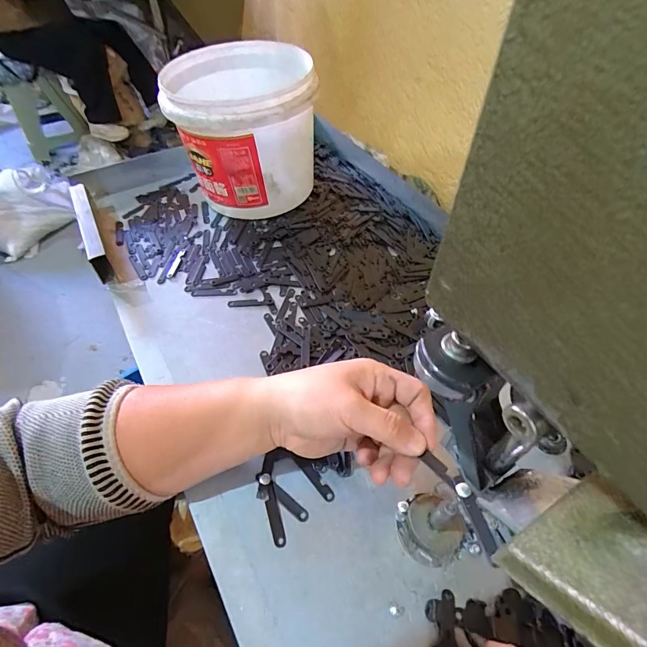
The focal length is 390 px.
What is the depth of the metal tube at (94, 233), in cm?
47.6
